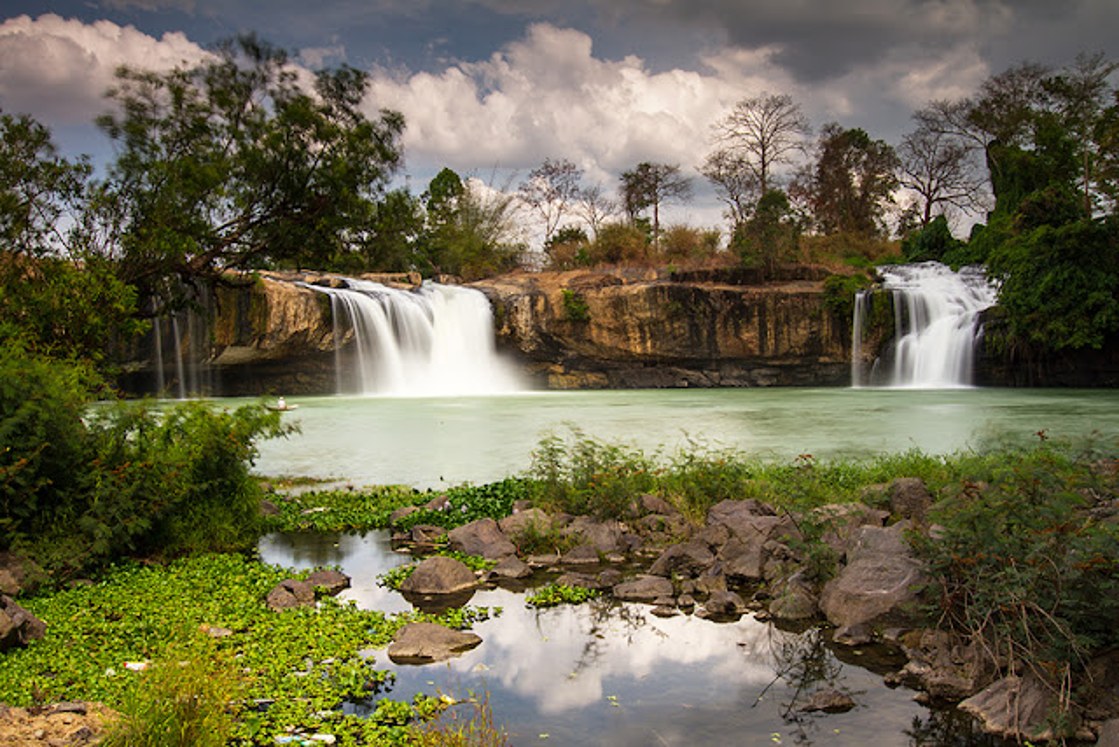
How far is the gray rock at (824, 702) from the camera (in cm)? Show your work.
Edge pixels: (802, 705), (855, 705)
Actual span ≈ 28.3 cm
Apparent span = 855 - 802 = 53 px
Focal length ≈ 780 px
Depth = focal length × actual span / apparent span = 780 × 28.3 / 53 = 416.5 cm
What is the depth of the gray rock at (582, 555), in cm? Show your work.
Edge pixels: (560, 558), (599, 556)
Actual span ≈ 34.9 cm
Apparent span = √((599 - 560)² + (558 - 556)²) = 39 px
Depth = focal length × actual span / apparent span = 780 × 34.9 / 39 = 698.0 cm
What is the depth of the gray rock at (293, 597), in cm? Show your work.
Edge pixels: (266, 601), (313, 590)
Actual span ≈ 34.5 cm
Apparent span = √((313 - 266)² + (601 - 590)²) = 48 px
Depth = focal length × actual span / apparent span = 780 × 34.5 / 48 = 560.6 cm
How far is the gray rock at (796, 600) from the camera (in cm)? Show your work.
Edge pixels: (769, 604), (817, 604)
Actual span ≈ 33.8 cm
Apparent span = 817 - 769 = 48 px
Depth = focal length × actual span / apparent span = 780 × 33.8 / 48 = 549.2 cm
